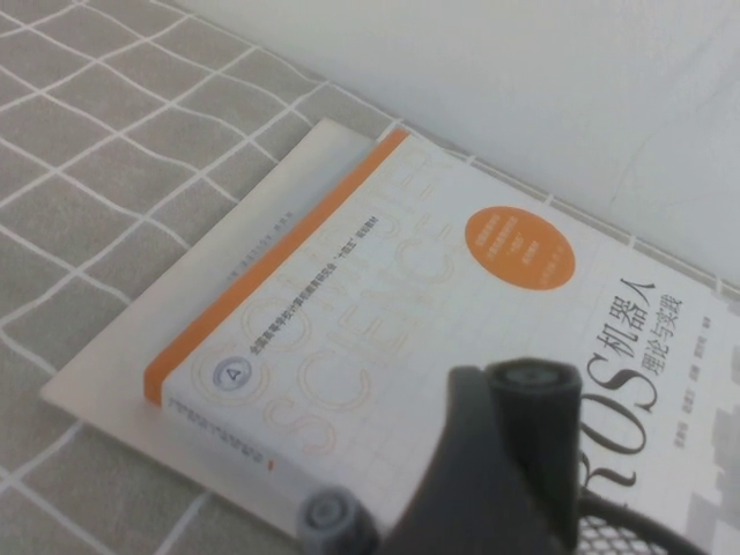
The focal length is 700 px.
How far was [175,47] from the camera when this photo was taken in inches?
16.05

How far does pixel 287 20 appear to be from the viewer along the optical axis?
415mm

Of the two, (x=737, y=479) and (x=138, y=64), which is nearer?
(x=737, y=479)

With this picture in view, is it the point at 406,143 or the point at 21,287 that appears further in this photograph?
the point at 406,143

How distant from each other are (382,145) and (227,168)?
0.077 m

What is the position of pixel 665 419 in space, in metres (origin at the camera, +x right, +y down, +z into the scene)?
(0.114, 0.050, 0.264)

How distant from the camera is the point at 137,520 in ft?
0.705

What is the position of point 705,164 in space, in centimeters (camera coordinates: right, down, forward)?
(16.9, -5.9, 34.6)

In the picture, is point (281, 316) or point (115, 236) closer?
point (281, 316)

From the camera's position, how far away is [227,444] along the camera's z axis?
22.6 cm

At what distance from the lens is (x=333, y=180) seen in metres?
0.346

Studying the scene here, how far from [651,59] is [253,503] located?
0.266m

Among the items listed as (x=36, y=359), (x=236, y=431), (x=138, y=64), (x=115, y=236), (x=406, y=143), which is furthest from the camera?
(x=138, y=64)

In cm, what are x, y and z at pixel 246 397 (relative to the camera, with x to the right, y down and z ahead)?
(-3.8, 3.7, 23.1)

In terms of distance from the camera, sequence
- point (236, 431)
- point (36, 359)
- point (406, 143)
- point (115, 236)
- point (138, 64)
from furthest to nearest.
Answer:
point (138, 64), point (406, 143), point (115, 236), point (36, 359), point (236, 431)

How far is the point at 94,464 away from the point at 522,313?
169 mm

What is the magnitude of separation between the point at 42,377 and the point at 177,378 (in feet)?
0.165

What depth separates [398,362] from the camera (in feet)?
0.832

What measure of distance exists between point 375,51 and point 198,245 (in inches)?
6.73

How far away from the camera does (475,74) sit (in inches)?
14.79

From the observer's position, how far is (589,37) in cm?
33.7

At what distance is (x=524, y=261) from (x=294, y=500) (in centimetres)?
14.9

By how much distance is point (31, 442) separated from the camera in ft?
0.737
